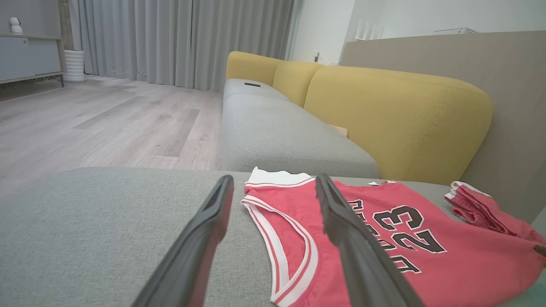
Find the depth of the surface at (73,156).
1038 mm

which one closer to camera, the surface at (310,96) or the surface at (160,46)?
the surface at (310,96)

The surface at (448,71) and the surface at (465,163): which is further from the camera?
the surface at (448,71)

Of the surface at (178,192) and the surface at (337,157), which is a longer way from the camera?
the surface at (337,157)

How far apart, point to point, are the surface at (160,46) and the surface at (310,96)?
2827 mm

